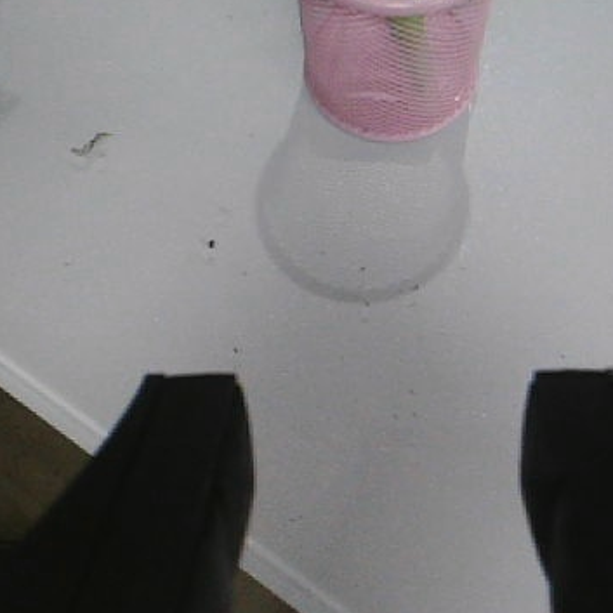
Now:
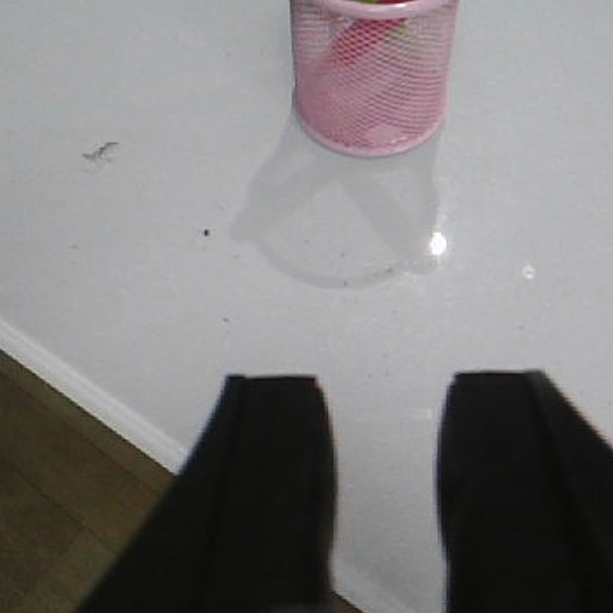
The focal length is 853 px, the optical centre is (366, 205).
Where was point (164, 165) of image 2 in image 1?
[161, 158]
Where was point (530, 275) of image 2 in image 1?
[572, 286]
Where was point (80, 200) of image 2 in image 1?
[71, 203]
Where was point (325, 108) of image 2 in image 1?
[339, 95]
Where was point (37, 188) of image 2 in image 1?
[23, 189]
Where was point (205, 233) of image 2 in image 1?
[209, 241]
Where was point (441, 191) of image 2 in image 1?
[473, 184]
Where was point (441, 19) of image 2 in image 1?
[474, 3]
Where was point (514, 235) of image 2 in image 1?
[555, 236]
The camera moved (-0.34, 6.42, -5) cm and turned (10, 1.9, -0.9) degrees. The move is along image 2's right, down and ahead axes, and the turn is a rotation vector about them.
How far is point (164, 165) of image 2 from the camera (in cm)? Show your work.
Match in image 1: (161, 158)
Lens distortion: small
Without the rotation = (161, 158) rotated by (-10, -1.9, 0.9) degrees = (129, 304)
Disparity in y = 304 - 165 = 139 px
Pixels from centre = 304 - 205 = 99 px
Depth = (focal length · move down - pixels from centre · move ahead) / disparity = (853 · 6.42 - 99 · (-5)) / 139 = (5476.26 - (-495)) / 139 = 5971.26 / 139 = 43.0 cm
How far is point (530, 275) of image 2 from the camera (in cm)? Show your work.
Match in image 1: (572, 286)
Lens distortion: small
Without the rotation = (572, 286) rotated by (-10, -1.9, 0.9) degrees = (546, 442)
Disparity in y = 442 - 275 = 167 px
Pixels from centre = 442 - 205 = 237 px
Depth = (focal length · move down - pixels from centre · move ahead) / disparity = (853 · 6.42 - 237 · (-5)) / 167 = (5476.26 - (-1185)) / 167 = 6661.26 / 167 = 39.9 cm
